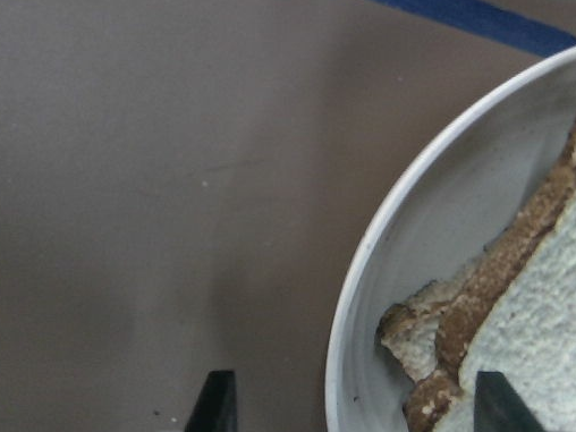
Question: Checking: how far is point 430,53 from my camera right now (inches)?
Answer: Around 6.0 in.

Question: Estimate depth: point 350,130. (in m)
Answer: Around 0.155 m.

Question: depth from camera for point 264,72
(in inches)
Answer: Around 5.7 in.

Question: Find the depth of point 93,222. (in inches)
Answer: Around 5.9 in.

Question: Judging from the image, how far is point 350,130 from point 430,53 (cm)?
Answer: Around 3.3 cm.

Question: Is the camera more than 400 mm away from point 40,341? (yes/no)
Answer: No.

